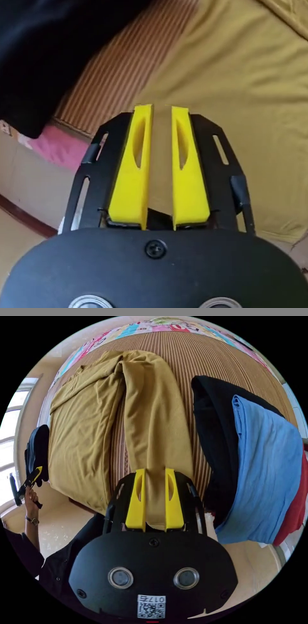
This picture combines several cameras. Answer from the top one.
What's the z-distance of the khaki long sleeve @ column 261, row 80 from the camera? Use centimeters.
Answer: 25.8 cm
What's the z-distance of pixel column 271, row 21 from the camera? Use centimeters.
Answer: 24.3 cm
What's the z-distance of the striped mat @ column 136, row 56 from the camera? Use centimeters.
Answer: 24.6 cm
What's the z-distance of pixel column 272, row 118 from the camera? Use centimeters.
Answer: 26.9 cm
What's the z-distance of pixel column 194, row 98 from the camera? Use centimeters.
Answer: 25.1 cm
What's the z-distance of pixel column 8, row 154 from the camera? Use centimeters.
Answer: 94.3 cm
